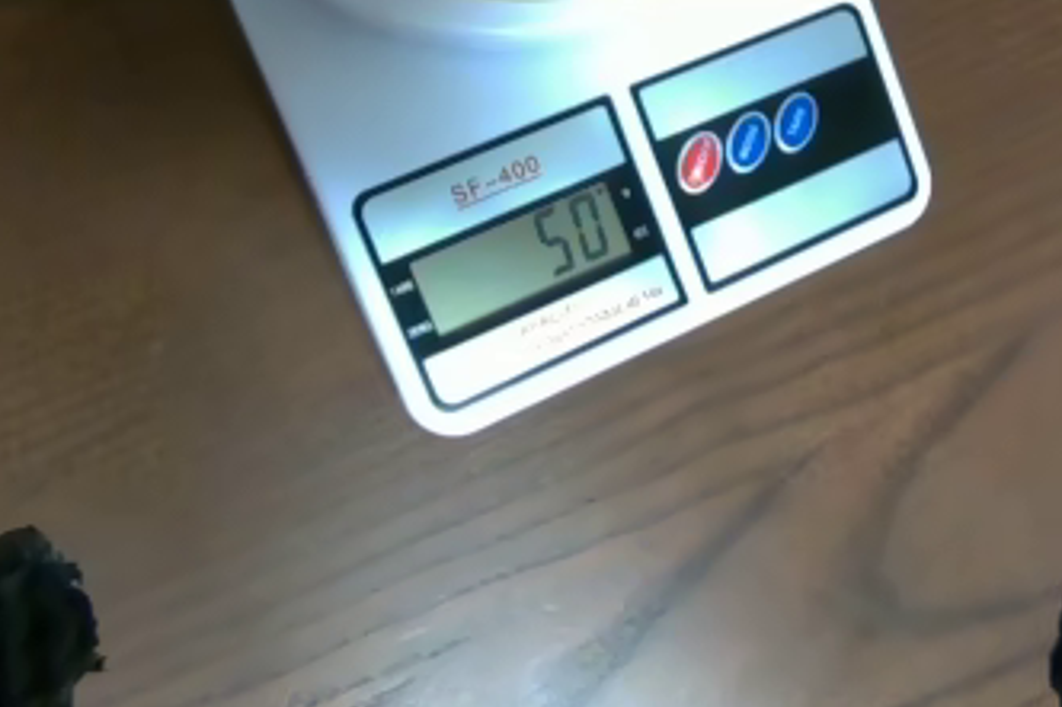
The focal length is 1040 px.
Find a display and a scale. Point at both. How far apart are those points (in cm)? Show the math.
Display: at (542, 251), depth ≈ 25.0 cm
Scale: at (596, 161), depth ≈ 25.3 cm
Difference across the image ≈ 2.5 cm
Depth difference = 25.3 - 25.0 = 0.3 cm
Total distance = sqrt(difference across the image^2 + depth difference^2) = sqrt(2.5^2 + 0.3^2) = 2.5 cm
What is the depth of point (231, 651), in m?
0.241
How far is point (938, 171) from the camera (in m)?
0.298
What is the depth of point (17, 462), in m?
0.235
